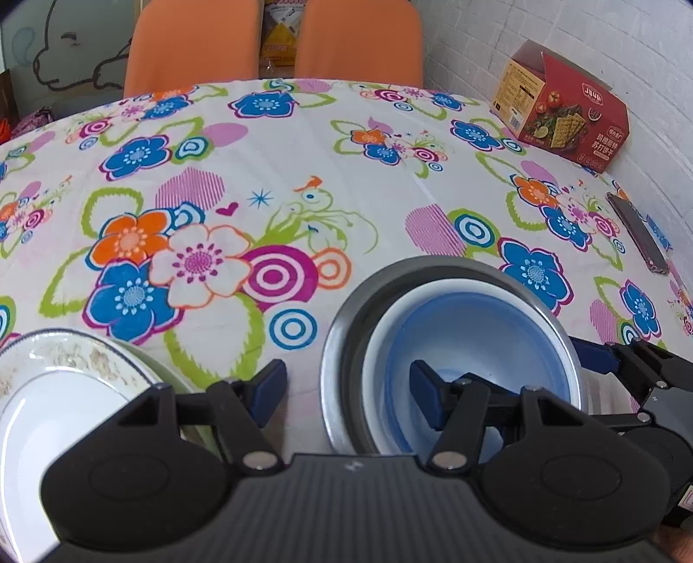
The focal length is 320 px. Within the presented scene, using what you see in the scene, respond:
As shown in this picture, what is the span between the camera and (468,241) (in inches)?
10.04

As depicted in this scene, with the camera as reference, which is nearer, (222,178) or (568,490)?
(568,490)

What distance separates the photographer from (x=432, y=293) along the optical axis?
154mm

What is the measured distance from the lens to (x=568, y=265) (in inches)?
10.63

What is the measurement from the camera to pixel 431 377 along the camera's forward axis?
0.121 metres

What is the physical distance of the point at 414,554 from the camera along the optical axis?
36mm

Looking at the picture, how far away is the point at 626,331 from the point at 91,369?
42.0cm

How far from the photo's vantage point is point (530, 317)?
0.158 m

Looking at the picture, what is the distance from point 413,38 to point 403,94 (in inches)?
20.67

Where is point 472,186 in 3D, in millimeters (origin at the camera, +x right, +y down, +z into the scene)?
(118, -105, 307)

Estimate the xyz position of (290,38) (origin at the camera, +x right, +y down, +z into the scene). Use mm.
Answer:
(-241, -886, 872)

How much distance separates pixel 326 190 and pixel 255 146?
3.71 inches

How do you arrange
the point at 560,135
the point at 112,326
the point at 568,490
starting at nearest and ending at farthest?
the point at 568,490
the point at 112,326
the point at 560,135

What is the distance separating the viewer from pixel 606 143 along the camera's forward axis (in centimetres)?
40.3

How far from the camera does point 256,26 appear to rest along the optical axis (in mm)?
567

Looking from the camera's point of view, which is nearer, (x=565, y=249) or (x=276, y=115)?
(x=565, y=249)

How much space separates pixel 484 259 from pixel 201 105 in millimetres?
365

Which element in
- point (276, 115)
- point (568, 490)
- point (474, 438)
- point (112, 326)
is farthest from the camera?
point (276, 115)

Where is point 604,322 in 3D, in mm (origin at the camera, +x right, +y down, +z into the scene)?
(231, 32, 238)

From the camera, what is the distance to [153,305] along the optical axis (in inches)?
6.69

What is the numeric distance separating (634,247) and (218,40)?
955 mm

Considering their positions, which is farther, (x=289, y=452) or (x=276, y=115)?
(x=276, y=115)

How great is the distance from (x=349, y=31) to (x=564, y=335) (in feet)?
2.916
